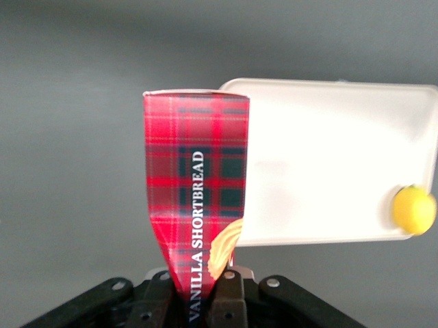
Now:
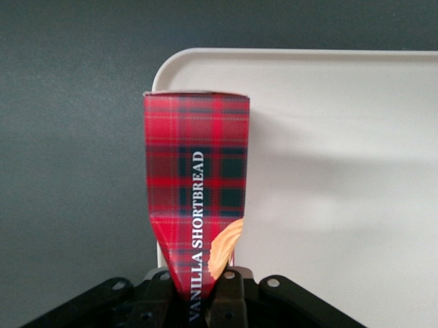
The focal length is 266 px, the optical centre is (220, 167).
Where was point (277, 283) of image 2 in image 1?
on the gripper
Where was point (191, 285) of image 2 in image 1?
moved
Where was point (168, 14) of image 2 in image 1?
[227, 60]
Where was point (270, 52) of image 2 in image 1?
[276, 80]
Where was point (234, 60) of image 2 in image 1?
[259, 83]
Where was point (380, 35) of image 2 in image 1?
[328, 72]
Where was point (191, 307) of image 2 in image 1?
moved
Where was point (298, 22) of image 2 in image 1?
[289, 65]
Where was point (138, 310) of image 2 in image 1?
on the gripper
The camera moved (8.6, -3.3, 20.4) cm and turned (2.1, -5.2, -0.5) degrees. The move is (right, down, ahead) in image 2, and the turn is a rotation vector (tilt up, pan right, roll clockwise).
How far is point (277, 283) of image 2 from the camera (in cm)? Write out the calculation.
Match in image 1: it moves with the camera, so can't triangulate
Depth ≈ 10.6 cm
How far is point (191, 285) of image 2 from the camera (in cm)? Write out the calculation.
Match in image 1: it moved, so can't triangulate
Depth ≈ 10.9 cm
